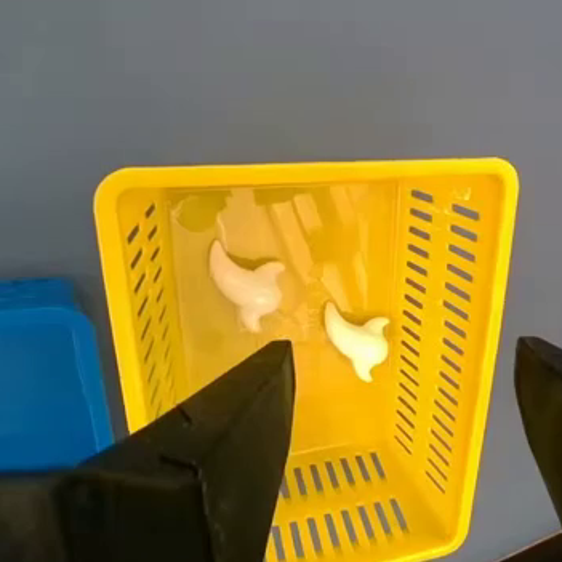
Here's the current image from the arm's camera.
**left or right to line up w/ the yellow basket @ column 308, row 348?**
left

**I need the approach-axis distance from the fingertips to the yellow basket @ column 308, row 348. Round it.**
9 centimeters

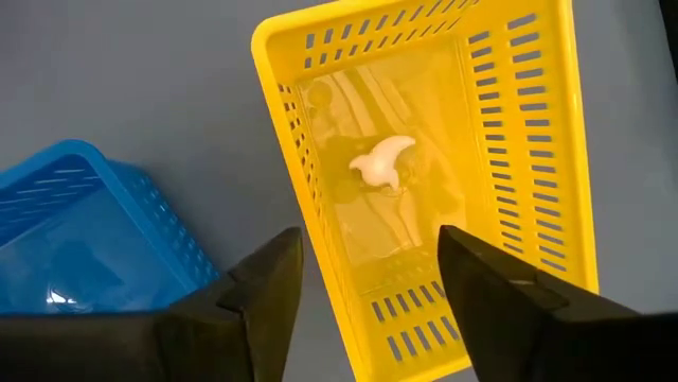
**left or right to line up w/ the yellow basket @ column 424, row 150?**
right

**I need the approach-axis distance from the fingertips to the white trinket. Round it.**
7 centimeters

